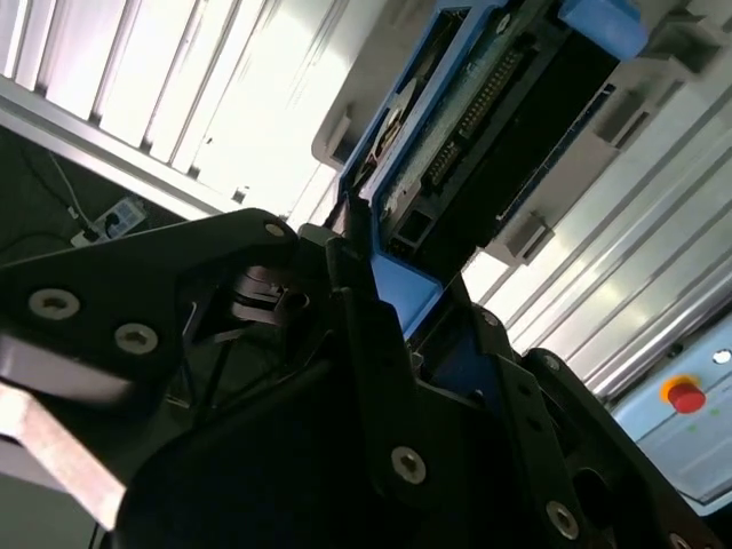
The red button — depth? I need it in metres. Round it. Tell me briefly.
Answer:
The depth of the red button is 0.43 m.
Could you tell me the width of the red button? I need it in metres. Round it. Tell me briefly.
Answer:
The breadth of the red button is about 0.03 m.
